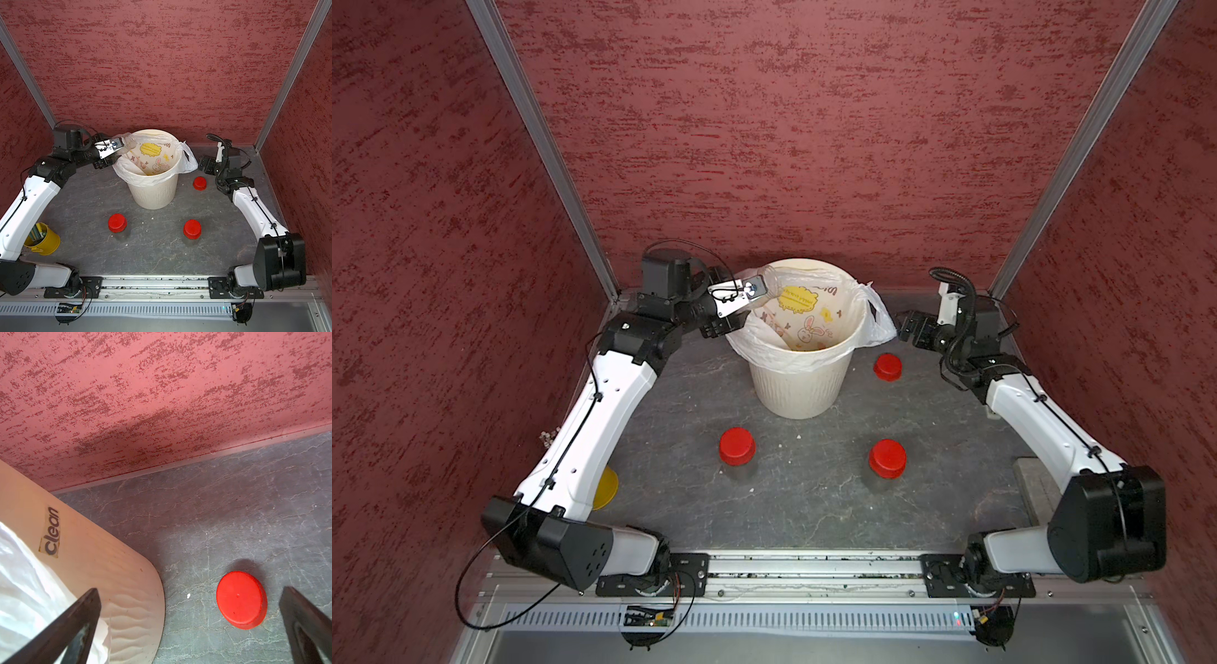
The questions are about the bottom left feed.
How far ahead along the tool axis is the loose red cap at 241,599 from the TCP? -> ~10.8 centimeters
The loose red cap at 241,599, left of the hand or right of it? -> right
